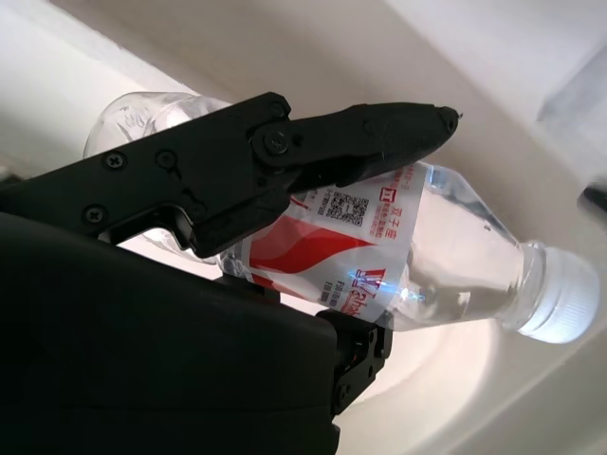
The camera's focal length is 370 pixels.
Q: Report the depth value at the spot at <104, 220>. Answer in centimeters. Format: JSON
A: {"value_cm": 6.8}
